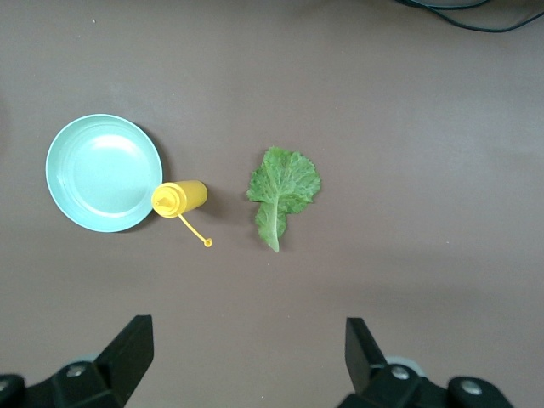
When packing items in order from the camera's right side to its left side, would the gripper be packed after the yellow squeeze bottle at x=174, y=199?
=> No.
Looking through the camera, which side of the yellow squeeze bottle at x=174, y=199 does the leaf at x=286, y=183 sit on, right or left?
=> Right.
